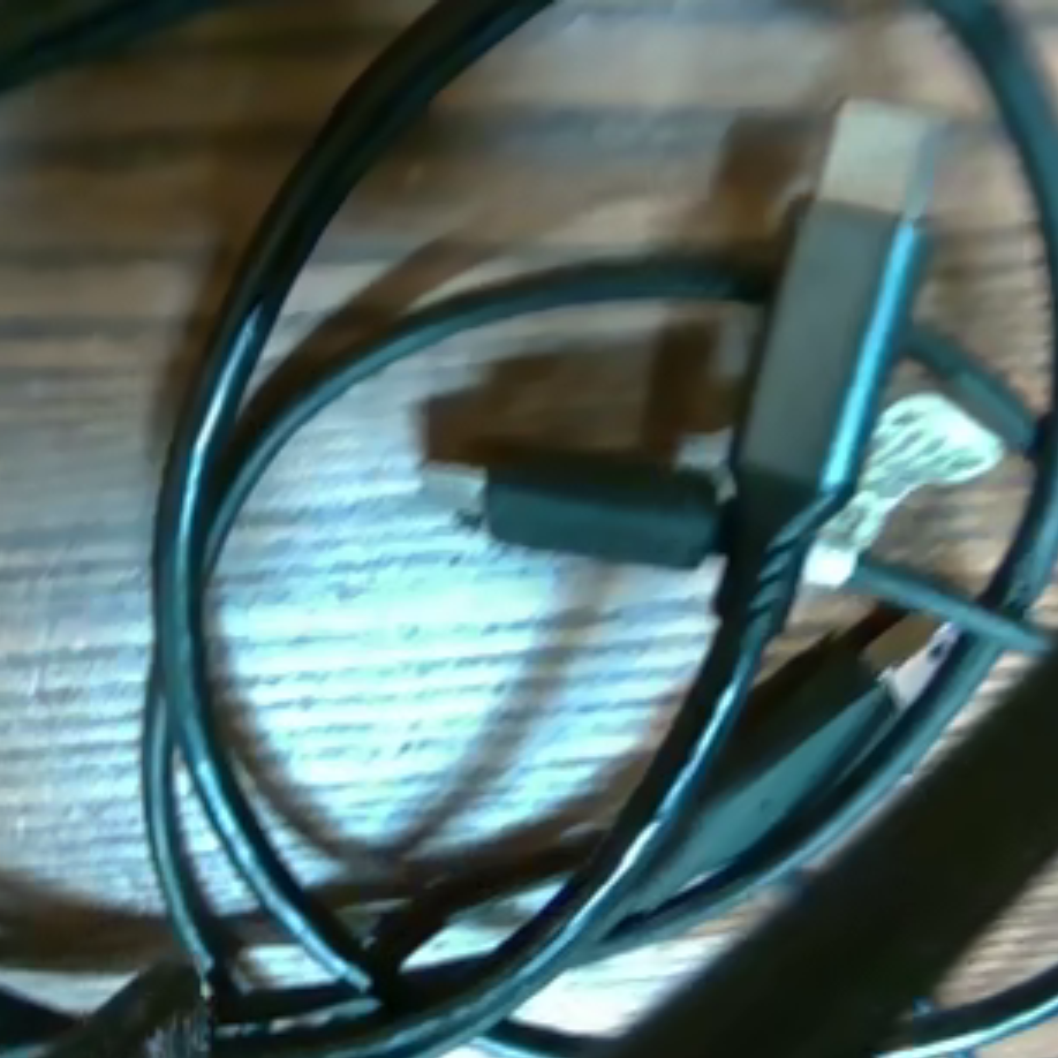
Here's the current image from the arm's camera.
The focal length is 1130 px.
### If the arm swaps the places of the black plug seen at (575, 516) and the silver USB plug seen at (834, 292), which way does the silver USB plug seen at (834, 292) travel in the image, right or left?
left

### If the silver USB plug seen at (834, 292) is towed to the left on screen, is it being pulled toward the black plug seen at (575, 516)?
yes

